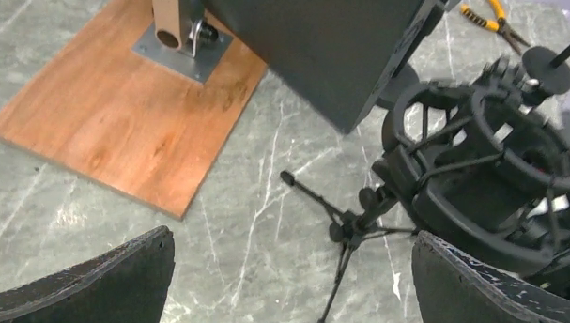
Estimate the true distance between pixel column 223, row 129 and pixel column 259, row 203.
0.103 m.
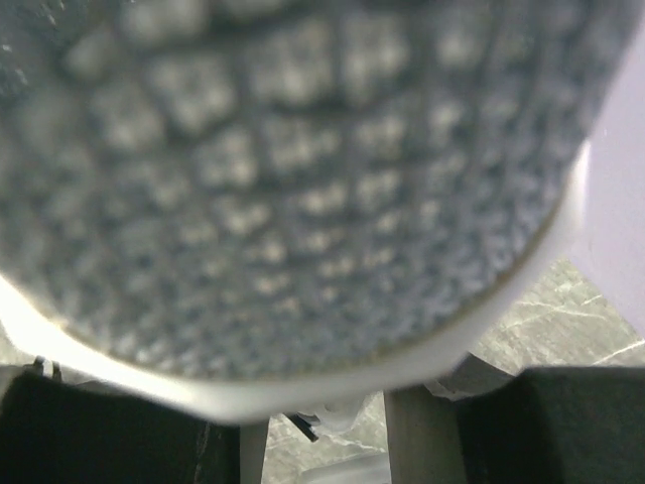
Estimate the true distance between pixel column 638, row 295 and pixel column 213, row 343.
0.556 m.
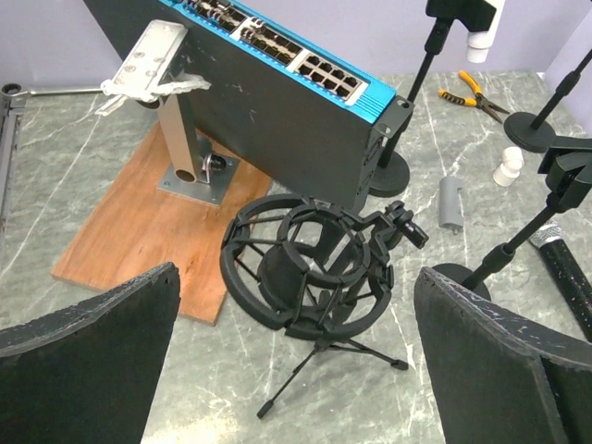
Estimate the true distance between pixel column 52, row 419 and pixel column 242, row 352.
0.451 m.
